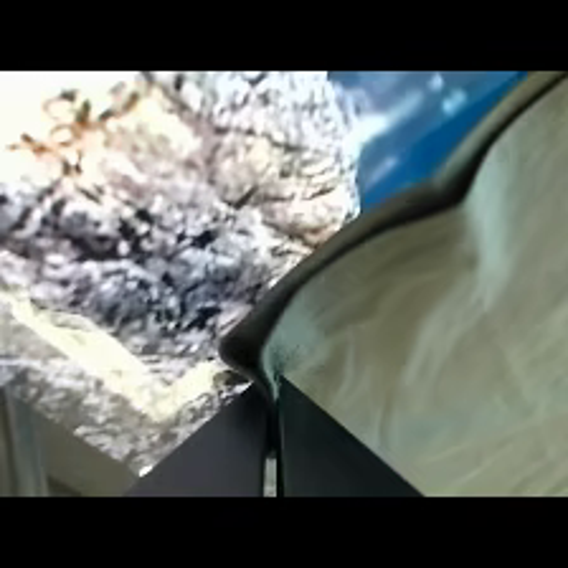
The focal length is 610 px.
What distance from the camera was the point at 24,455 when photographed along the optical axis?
11.3 centimetres
